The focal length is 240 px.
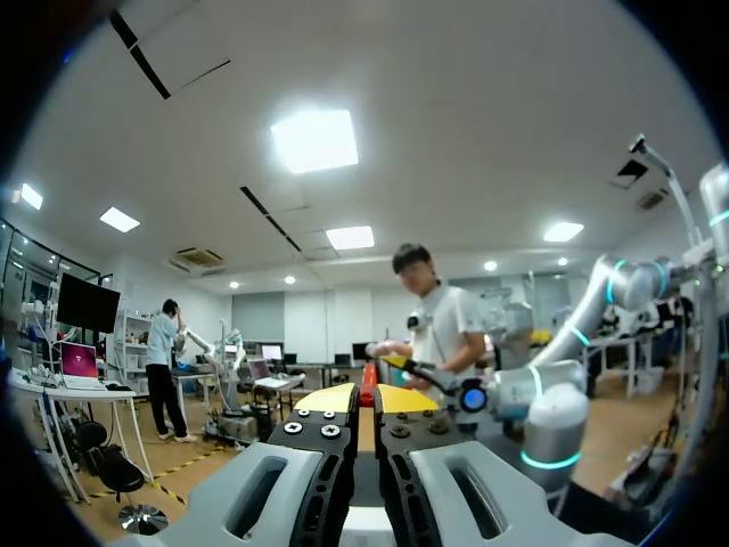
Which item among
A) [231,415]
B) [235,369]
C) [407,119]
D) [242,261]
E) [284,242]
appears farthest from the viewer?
[242,261]

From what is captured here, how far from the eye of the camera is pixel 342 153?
1755 mm

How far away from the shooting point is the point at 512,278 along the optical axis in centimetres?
506.5

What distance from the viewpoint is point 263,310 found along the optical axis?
5.344m

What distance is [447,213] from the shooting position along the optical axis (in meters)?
2.872

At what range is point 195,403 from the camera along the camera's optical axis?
289.6 centimetres

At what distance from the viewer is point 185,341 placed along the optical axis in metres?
2.024

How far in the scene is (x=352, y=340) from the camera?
5011mm

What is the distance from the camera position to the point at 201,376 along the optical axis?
2265mm

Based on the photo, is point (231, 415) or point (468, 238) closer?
point (231, 415)

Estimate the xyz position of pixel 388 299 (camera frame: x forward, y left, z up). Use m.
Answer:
(5.205, -0.404, -0.370)

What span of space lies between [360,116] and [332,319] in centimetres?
428.5

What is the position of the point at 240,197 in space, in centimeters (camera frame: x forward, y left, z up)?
(216.6, 135.7, 88.5)

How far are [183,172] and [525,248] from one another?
17.539 feet

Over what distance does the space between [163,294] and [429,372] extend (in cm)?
524.4

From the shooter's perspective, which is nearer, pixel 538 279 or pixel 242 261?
pixel 242 261

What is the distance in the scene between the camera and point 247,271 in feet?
13.527

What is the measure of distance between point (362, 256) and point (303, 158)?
241.6cm

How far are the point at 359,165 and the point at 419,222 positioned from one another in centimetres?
135.6

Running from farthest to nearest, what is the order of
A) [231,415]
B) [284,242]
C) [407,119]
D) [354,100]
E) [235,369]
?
[284,242] → [235,369] → [231,415] → [407,119] → [354,100]

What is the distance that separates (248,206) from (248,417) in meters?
2.336

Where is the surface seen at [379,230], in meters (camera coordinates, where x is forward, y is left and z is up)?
(3.246, -0.131, 0.699)

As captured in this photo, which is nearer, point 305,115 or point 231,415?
point 305,115
